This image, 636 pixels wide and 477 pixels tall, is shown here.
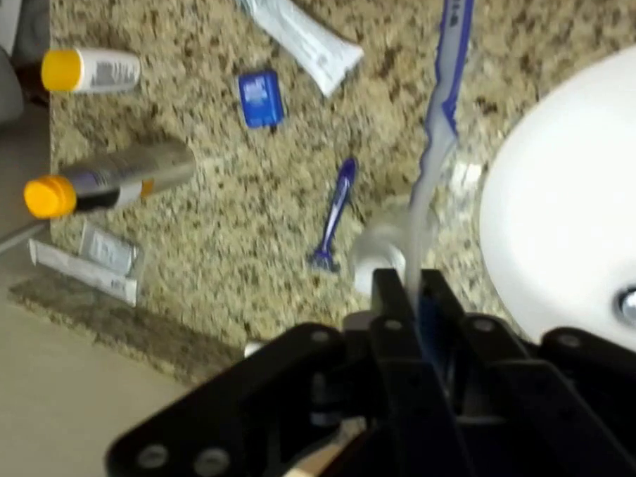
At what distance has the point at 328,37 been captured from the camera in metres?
0.478

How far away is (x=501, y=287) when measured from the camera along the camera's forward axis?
52.1cm

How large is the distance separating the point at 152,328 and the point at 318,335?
1.936 feet

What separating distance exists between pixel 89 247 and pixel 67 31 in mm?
265

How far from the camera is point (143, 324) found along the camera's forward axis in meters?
0.664

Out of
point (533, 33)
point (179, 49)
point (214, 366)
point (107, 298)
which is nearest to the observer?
point (533, 33)

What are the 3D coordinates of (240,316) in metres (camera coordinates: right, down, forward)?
(-0.095, 0.096, 0.632)

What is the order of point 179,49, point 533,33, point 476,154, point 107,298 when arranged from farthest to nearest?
point 107,298
point 179,49
point 476,154
point 533,33

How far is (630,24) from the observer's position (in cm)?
41.5

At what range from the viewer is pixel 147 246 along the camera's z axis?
2.135ft

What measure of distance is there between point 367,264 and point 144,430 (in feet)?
1.055

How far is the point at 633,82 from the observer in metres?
0.426

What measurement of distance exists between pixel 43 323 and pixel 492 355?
693 mm

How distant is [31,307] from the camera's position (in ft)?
2.226

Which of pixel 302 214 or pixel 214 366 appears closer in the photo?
pixel 302 214

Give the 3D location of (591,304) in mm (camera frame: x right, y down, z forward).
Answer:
(267, 65, 502)

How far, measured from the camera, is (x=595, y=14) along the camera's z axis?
0.421 meters

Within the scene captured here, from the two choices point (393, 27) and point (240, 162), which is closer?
point (393, 27)

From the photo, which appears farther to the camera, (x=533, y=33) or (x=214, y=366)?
(x=214, y=366)

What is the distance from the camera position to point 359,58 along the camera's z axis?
1.600ft

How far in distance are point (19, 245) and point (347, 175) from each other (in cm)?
54.1

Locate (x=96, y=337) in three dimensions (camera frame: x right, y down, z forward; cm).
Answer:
(-27.8, 12.4, 64.9)

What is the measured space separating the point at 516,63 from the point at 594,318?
257mm
